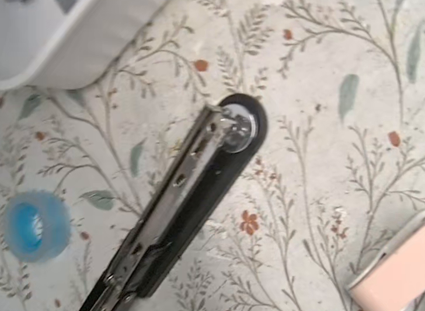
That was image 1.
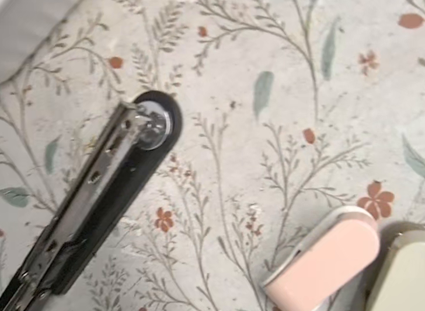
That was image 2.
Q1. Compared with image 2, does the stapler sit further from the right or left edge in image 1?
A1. left

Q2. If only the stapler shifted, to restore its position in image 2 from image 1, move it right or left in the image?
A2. left

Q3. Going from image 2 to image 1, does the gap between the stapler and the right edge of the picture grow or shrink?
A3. shrink

